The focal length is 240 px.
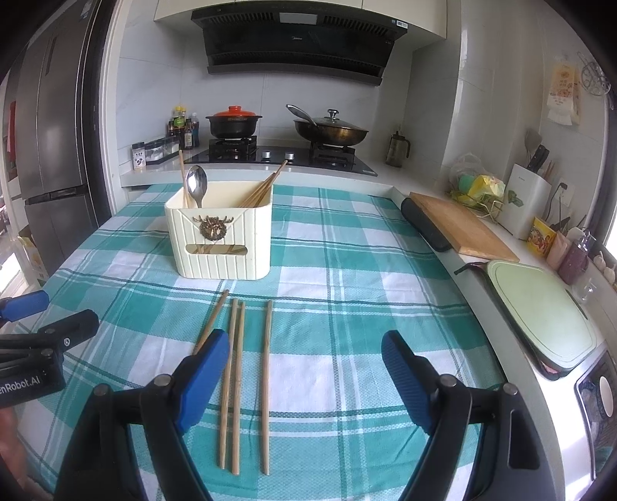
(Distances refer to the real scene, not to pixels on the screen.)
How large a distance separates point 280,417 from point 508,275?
46.4 cm

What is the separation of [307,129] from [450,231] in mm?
677

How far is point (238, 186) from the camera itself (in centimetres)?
40.2

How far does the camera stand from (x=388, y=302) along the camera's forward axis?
0.365 meters

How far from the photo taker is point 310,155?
942 mm

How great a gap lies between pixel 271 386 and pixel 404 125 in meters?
1.355

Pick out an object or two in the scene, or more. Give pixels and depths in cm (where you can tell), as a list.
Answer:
- wok (331,128): 78.5 cm
- cream utensil holder (220,242): 32.7 cm
- wooden cutting board (463,227): 47.4 cm
- red-lidded pot (233,121): 80.4 cm
- metal spoon (196,185): 37.2 cm
- pale green board (540,308)

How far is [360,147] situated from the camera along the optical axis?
3.877ft

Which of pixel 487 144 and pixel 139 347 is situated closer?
pixel 139 347

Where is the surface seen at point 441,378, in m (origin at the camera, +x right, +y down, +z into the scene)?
(0.053, 0.043, 0.073)

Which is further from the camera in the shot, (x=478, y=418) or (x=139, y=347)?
(x=139, y=347)

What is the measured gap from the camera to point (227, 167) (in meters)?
0.720

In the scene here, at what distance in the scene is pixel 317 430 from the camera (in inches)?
7.88

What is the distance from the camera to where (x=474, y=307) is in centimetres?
33.5

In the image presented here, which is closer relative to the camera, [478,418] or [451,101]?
[478,418]

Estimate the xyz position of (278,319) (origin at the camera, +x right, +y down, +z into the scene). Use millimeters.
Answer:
(-36, 73, 319)

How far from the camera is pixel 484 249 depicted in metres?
0.403

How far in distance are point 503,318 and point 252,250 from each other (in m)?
0.402
